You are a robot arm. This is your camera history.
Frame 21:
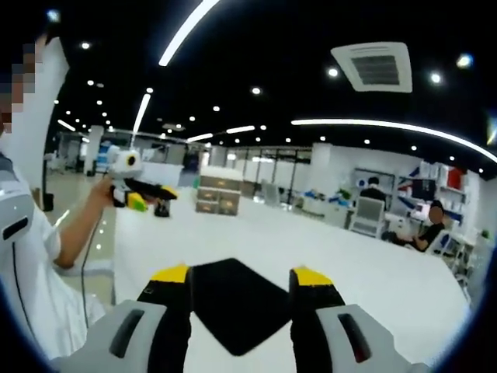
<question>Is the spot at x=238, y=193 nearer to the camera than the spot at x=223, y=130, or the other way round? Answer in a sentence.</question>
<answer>I'd say the spot at x=238, y=193.</answer>
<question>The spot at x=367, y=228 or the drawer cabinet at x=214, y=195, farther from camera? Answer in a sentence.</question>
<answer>The spot at x=367, y=228, it's more distant.</answer>
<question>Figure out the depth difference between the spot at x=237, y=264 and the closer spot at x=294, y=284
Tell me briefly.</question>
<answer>Looks like 334 mm.</answer>
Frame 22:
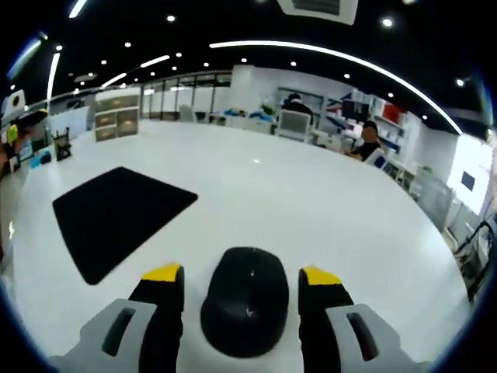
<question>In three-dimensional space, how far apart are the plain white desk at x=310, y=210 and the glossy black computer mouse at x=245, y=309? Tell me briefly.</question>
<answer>Around 210 mm, point to point.</answer>
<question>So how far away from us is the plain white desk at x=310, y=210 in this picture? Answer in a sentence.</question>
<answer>I'd estimate 257 mm.</answer>
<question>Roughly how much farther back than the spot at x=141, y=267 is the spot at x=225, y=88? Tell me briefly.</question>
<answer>By about 4804 mm.</answer>
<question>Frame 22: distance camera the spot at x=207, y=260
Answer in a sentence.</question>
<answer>It's about 150 mm away.</answer>
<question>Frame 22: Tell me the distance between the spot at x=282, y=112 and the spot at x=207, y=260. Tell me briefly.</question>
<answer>Close to 2242 mm.</answer>
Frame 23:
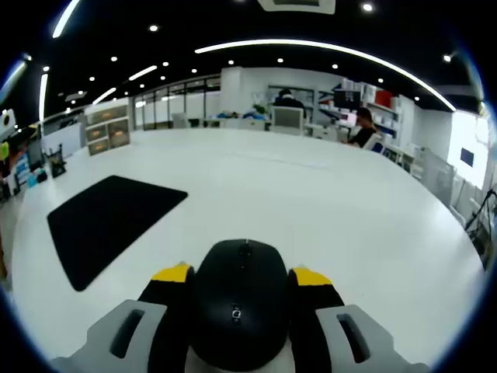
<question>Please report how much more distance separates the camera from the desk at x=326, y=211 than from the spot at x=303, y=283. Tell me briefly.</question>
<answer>Around 122 mm, I think.</answer>
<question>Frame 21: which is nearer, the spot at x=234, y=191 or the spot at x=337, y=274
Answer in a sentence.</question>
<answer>The spot at x=337, y=274 sits closer.</answer>
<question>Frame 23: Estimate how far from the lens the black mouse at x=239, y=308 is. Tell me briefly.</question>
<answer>About 64 mm from the camera.</answer>
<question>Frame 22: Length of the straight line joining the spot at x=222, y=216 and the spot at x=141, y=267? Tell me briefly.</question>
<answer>~122 mm</answer>
